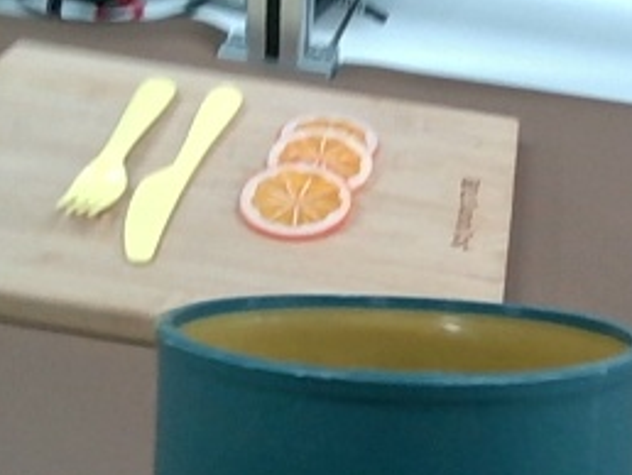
the point at column 57, row 165 depth	0.518 metres
the point at column 40, row 69 depth	0.613 metres
the point at column 503, row 268 depth	0.458 metres
the point at column 317, row 189 depth	0.496 metres
the point at column 449, row 69 depth	0.696 metres
the point at column 118, row 18 depth	0.737 metres
